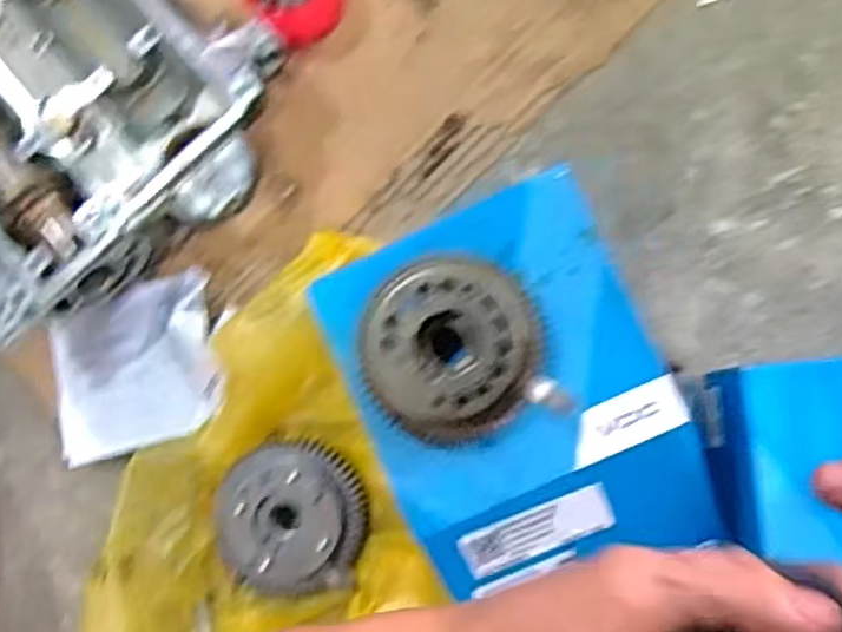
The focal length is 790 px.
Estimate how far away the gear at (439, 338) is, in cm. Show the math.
Edges: (450, 254), (450, 446)
Actual size ≈ 9.6 cm
Size in the image = 446 − 254 = 192 px
Distance from the camera = focal length × actual size / size in the image = 790 × 9.6 / 192 = 39.5 cm
